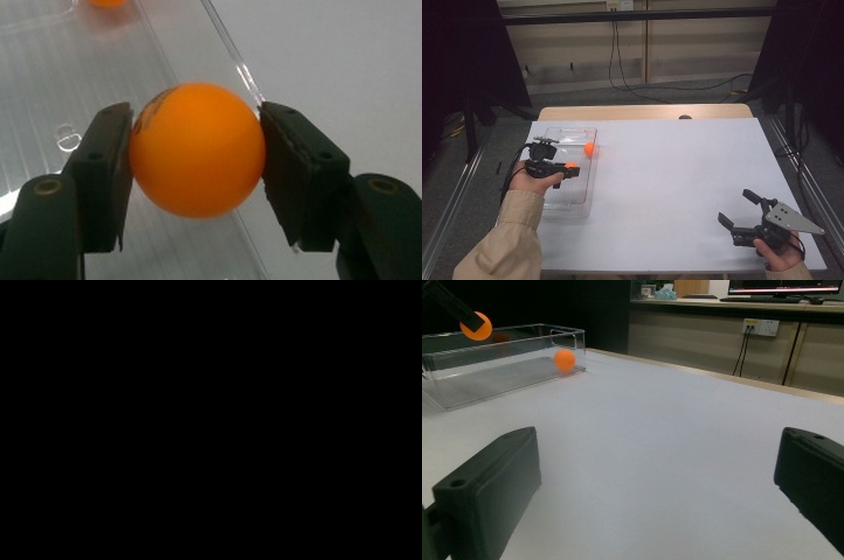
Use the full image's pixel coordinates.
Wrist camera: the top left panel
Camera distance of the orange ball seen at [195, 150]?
8.2 cm

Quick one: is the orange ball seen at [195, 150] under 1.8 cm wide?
No

